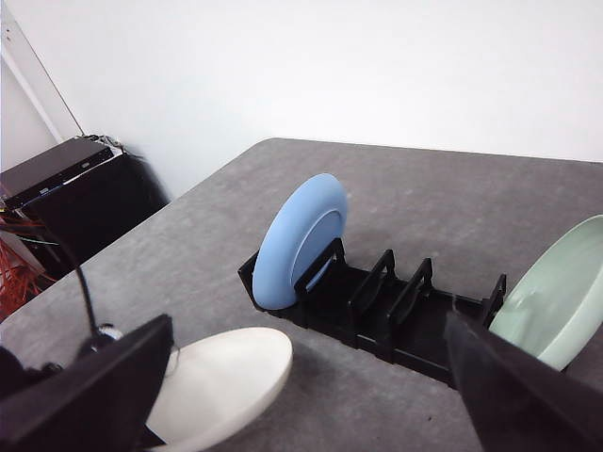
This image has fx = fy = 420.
Which one is more distant from the lens: the point at 559,160 or the blue plate? If something is missing from the image, reply "not visible".
the point at 559,160

For this image, determine the depth of the white plate. Measure in mm. If something is missing from the image, reply "not visible".
426mm

